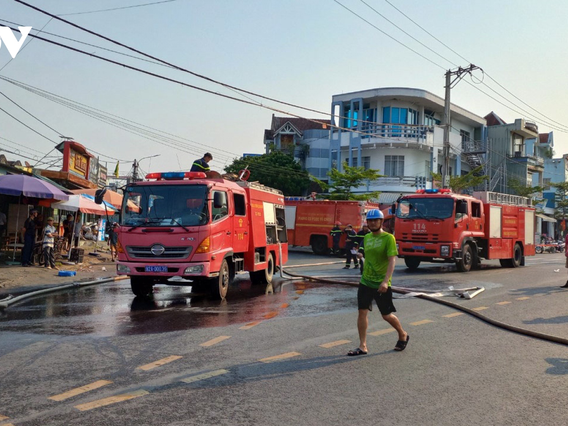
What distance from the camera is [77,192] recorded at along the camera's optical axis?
21554mm

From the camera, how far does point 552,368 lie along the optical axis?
6310 mm

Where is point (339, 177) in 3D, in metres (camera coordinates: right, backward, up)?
(3.83, -37.52, 2.46)

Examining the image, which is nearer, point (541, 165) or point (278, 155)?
point (278, 155)

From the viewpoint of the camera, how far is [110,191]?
83.7ft

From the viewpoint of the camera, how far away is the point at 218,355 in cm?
671

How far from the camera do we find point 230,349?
7048 mm

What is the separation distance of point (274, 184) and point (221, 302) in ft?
126

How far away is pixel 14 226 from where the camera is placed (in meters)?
21.2

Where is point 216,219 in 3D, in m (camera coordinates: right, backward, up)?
(-1.38, -11.19, -0.14)

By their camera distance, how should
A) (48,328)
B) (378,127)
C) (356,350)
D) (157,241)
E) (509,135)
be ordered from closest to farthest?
(356,350) < (48,328) < (157,241) < (378,127) < (509,135)

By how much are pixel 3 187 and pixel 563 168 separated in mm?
75350

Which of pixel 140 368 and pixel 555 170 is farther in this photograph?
pixel 555 170

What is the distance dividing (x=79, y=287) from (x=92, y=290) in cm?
80

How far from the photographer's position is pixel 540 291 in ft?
44.7

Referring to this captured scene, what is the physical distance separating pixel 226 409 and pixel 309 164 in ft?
159

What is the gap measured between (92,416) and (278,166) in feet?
149

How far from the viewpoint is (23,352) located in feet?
22.5

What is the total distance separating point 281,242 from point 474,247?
7.37m

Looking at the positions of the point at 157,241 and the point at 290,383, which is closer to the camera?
the point at 290,383

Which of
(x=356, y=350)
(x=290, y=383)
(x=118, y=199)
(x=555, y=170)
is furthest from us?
(x=555, y=170)

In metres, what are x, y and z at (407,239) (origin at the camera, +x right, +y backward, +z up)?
(4.19, -18.45, -0.90)

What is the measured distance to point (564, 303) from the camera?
11.7m
